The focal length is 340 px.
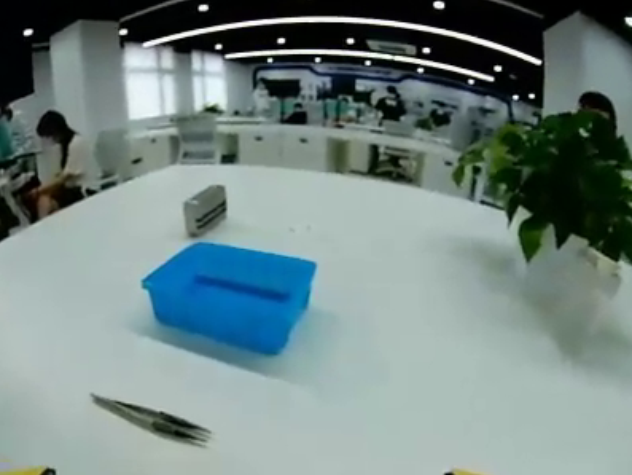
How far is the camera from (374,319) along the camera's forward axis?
39.0 centimetres

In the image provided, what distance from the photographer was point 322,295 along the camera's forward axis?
0.43m

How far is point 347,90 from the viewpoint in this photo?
5.33 m

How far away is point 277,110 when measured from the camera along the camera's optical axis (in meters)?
5.56

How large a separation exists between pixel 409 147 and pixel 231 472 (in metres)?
2.85

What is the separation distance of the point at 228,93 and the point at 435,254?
249.67 inches

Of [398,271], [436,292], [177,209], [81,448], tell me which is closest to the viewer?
[81,448]

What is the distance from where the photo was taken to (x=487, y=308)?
0.44 meters

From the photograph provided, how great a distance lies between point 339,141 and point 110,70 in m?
3.11

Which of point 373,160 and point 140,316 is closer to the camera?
point 140,316

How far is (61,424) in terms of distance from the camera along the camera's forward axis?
19.4 centimetres

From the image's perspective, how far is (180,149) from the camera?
2981mm

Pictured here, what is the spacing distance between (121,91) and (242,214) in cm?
436.0

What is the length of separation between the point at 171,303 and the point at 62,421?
166mm

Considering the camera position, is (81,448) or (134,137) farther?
(134,137)

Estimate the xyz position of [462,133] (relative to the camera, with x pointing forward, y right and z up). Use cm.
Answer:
(298.8, 144.9, 106.4)

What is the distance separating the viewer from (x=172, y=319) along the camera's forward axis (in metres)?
0.34

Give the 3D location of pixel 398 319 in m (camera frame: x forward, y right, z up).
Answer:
(0.395, 0.103, -0.095)

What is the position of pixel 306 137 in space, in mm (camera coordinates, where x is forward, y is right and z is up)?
(2714, -51, 824)

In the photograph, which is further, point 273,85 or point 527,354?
point 273,85

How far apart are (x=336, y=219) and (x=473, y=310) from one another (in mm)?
352

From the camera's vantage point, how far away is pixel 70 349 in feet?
0.92

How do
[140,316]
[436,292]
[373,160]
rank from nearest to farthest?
[140,316] → [436,292] → [373,160]
